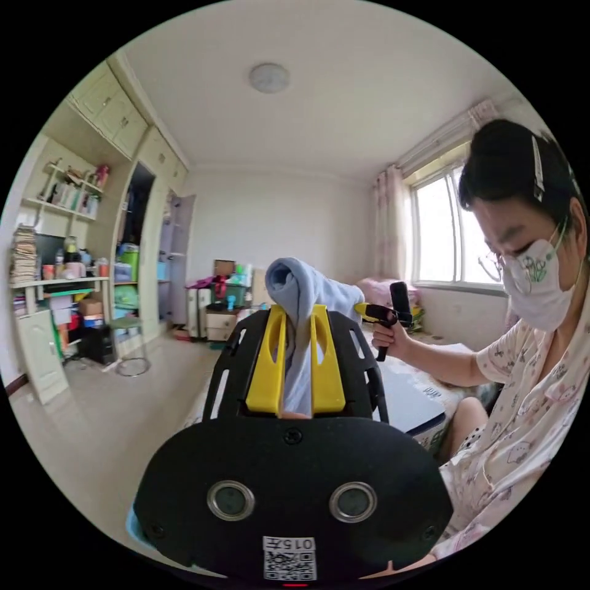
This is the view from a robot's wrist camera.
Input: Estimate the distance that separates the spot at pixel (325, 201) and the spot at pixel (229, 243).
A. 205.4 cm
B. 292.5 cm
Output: A
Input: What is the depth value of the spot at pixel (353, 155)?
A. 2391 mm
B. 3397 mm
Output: A
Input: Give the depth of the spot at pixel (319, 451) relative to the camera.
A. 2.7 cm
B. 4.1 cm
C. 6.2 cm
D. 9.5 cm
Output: B
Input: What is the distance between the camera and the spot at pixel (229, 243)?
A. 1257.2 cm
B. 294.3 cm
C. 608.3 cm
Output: B
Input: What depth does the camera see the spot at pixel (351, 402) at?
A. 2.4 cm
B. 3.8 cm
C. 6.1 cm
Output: C
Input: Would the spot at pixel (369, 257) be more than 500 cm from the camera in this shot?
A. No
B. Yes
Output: A
